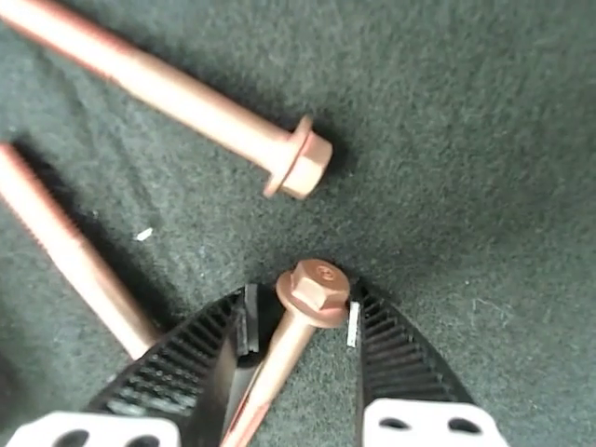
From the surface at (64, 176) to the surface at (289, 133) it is 6.1 cm.
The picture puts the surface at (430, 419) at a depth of 7.7 cm.
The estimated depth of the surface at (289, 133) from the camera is 10.6 cm.
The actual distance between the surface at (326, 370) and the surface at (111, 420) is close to 8.2 cm.
